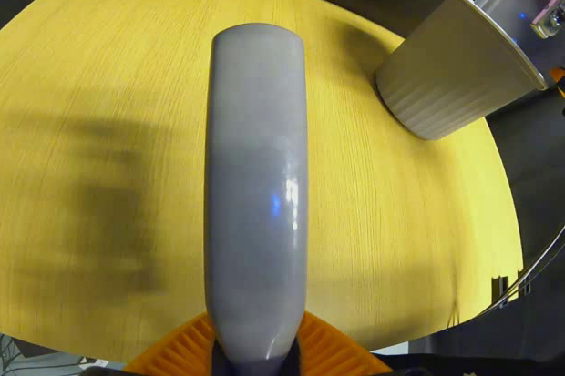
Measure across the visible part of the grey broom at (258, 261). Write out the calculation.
Real span: about 3.7 cm
Edge pixels: (206, 261), (306, 261)
Span in the image = 306 - 206 = 100 px
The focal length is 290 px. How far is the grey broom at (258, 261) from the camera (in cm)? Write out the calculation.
Depth = focal length * real span / span in the image = 290 * 3.7 / 100 = 10.7 cm
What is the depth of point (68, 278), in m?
0.17
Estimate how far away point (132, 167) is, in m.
0.22
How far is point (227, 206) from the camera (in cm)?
10.0
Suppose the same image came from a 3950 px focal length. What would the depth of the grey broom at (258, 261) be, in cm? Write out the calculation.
Depth = focal length * real span / span in the image = 3950 * 3.7 / 100 = 146.2 cm
